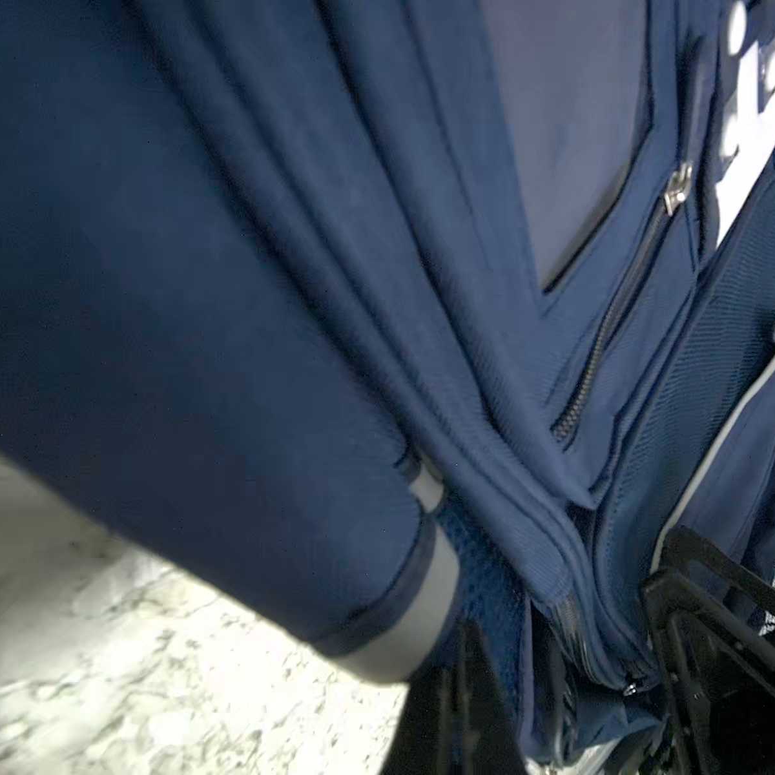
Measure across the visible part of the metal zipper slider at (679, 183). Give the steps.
Actual span ≈ 1.8 cm
Edge pixels: (667, 215), (688, 162)
Span in pixels = √((688 - 667)² + (215 - 162)²) = 57 px
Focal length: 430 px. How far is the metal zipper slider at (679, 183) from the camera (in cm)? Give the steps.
Depth = focal length · actual span / span in pixels = 430 · 1.8 / 57 = 13.6 cm
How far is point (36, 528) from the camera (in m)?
0.09
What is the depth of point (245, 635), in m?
0.12
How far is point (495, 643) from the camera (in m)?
0.12
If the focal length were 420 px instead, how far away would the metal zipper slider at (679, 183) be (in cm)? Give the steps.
Depth = focal length · actual span / span in pixels = 420 · 1.8 / 57 = 13.3 cm
